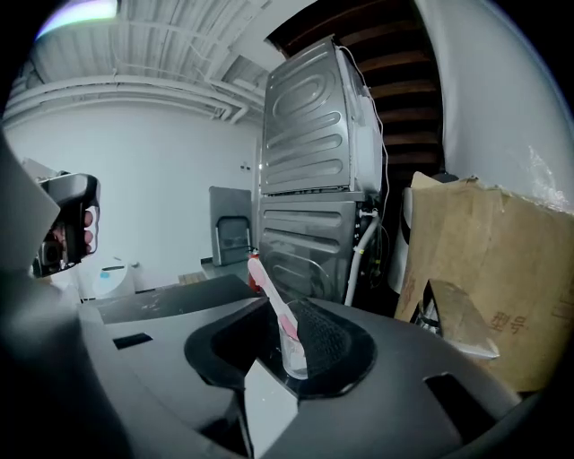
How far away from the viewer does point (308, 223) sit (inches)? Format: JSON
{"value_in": 20.4}
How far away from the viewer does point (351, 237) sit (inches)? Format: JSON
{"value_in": 16.1}
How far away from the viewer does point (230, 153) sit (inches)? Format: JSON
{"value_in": 71.7}
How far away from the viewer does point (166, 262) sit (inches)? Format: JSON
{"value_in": 55.2}
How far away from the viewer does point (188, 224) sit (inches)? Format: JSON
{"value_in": 60.9}
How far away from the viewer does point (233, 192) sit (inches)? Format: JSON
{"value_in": 71.6}
